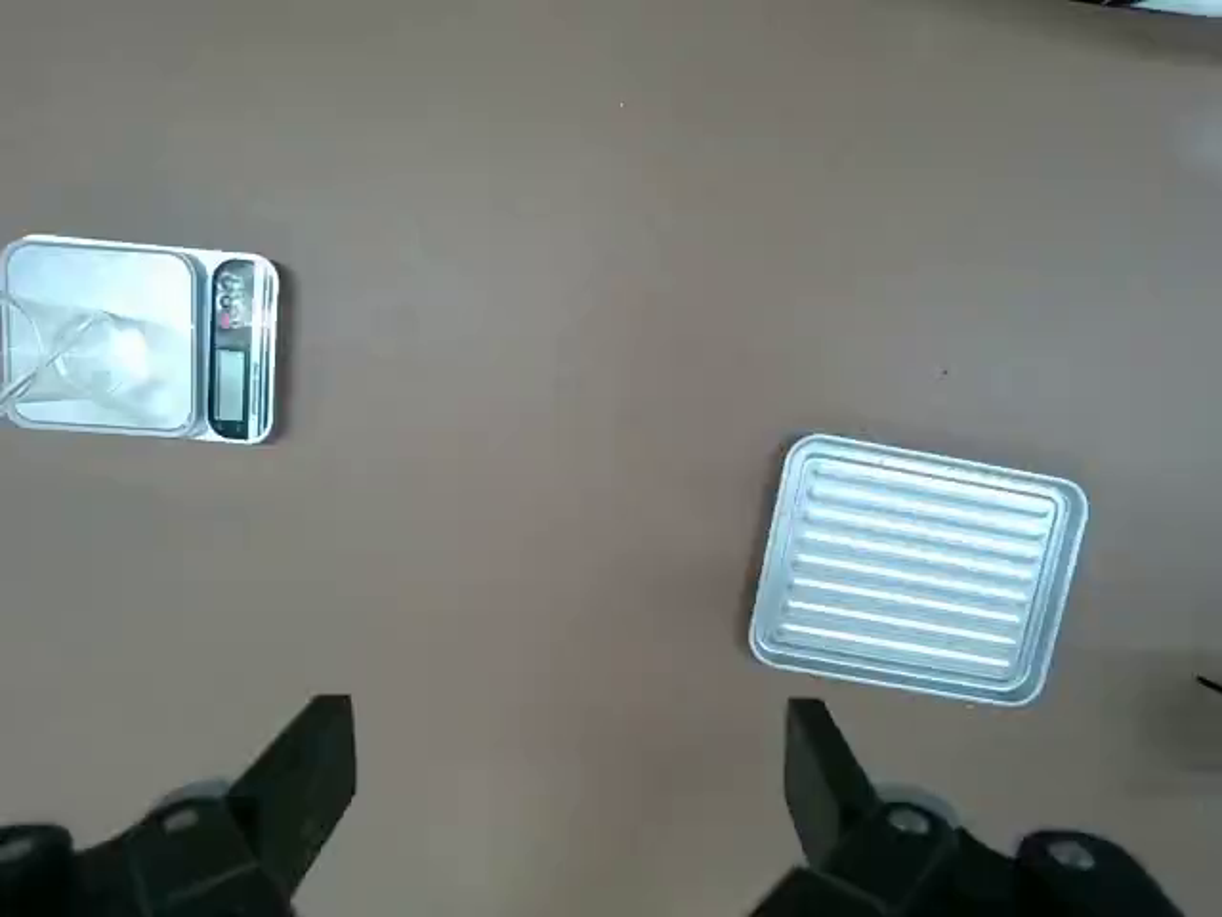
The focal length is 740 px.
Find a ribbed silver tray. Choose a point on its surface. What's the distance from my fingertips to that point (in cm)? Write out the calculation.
Where the fingertips would meet: at (575, 709), depth: about 15.6 cm
Ribbed silver tray: at (919, 572), depth: about 62.2 cm
Forward = object depth - fingertip depth = 62.2 - 15.6 = 46.6 cm
Right of the fingertips: about 26.5 cm
Down from the fingertips: about 3.6 cm
Straight-line distance = sqrt(forward^2 + right^2 + down^2) = sqrt(46.6^2 + 26.5^2 + 3.6^2) = 53.7 cm
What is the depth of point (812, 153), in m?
0.59
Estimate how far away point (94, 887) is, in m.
0.09
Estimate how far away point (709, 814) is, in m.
0.65
